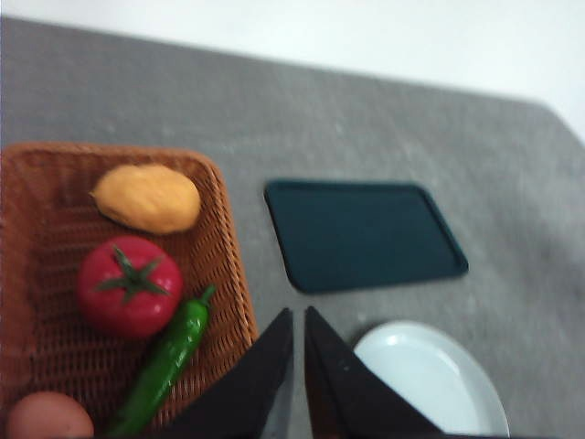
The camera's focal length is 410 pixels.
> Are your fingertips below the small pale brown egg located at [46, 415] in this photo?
No.
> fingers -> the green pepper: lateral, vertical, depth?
It needs 99 mm left, 140 mm down and 174 mm forward.
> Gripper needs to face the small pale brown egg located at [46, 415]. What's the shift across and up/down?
Slide 166 mm left and 143 mm down.
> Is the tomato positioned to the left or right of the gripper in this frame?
My answer: left.
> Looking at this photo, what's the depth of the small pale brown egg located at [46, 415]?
About 270 mm from the camera.
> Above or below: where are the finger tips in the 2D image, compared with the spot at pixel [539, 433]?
The finger tips appear above the spot at pixel [539, 433] in the 2D image.
